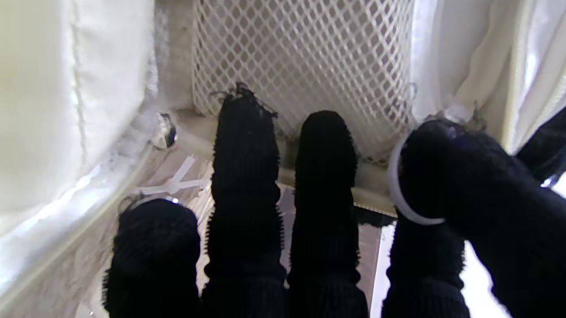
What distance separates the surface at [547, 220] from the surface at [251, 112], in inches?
2.9 in
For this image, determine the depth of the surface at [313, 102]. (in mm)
103 mm
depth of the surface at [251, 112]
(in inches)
4.0 in
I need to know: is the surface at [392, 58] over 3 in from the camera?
Yes
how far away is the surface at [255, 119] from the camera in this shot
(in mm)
100 mm
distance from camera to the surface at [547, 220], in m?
0.057 m
